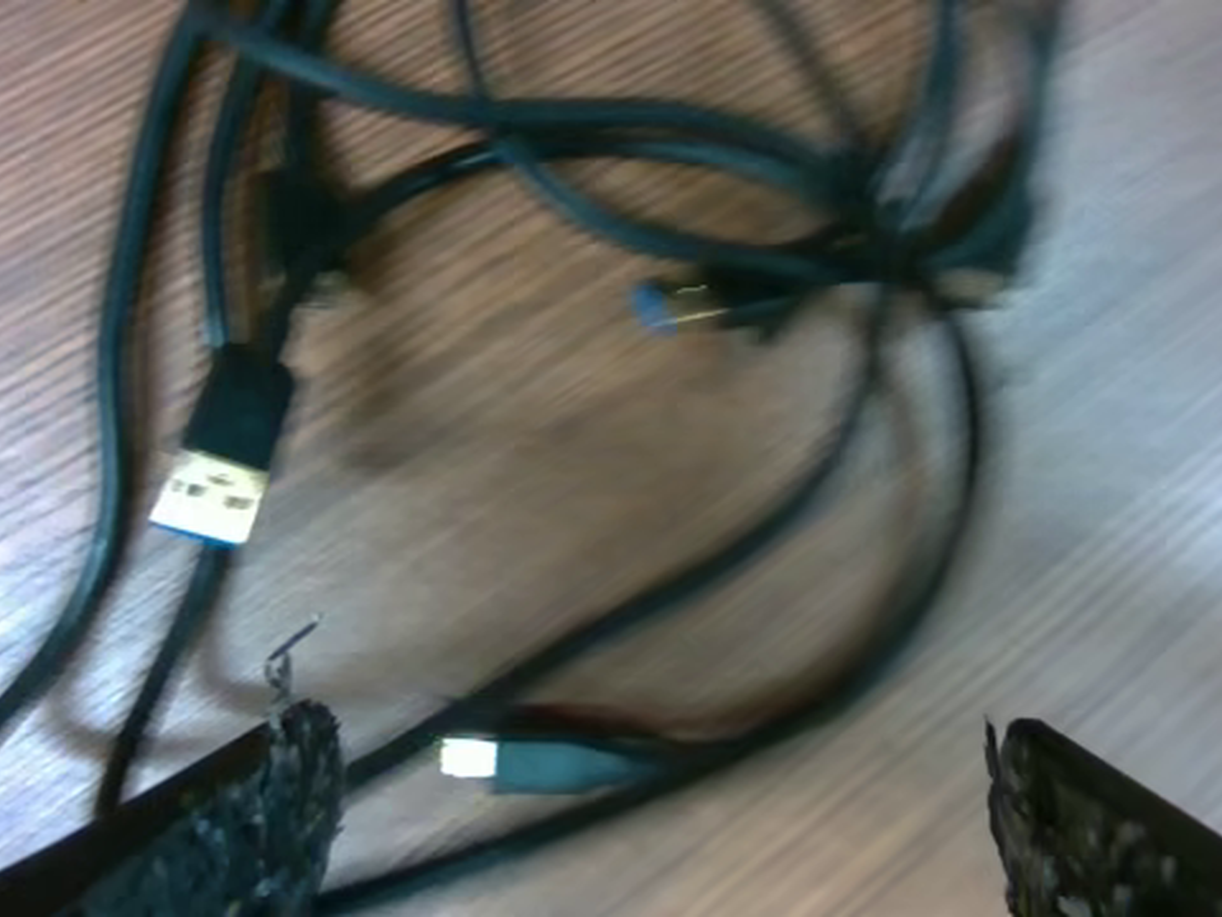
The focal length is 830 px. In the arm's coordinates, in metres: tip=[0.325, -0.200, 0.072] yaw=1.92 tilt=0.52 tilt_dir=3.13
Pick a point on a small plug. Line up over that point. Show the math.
Small plug: pixel (210, 497)
Where the gripper would land: (593, 627)
Offset right in the picture ≈ -0.063 m
Offset up in the picture ≈ 0.028 m
Picture right, in the arm's axes = (cos(yaw), sin(yaw)) = (cos(1.92), sin(1.92)) = (-0.342, 0.940)
Picture up, in the arm's axes = (-sin(yaw), cos(yaw)) = (-0.940, -0.342)
Move = offset right * picture right + offset up * picture up = -0.063 * (-0.342, 0.940) + 0.028 * (-0.940, -0.342) = (-0.005, -0.069) m
New position = tip + move = (0.325, -0.200) + (-0.005, -0.069) = (0.320, -0.269) m
Distance to move = sqrt((-0.005)^2 + (-0.069)^2) = 0.069 m
Lined up before the move (within 0.02 m)? 0.069 >= 0.02, so no
